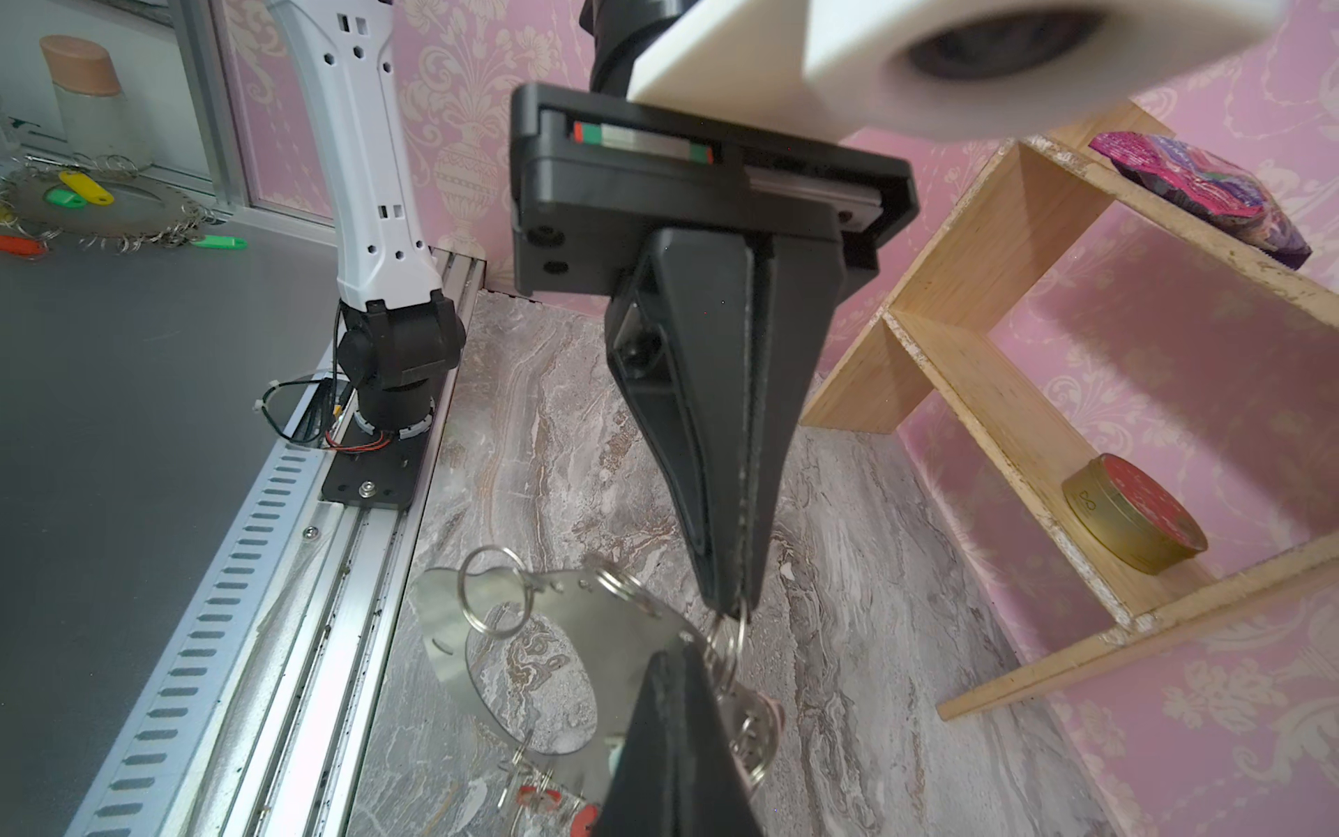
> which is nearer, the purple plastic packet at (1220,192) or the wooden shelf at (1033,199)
the purple plastic packet
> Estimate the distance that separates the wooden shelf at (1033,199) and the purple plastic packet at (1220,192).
20.2 centimetres
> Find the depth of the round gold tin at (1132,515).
39.9 centimetres
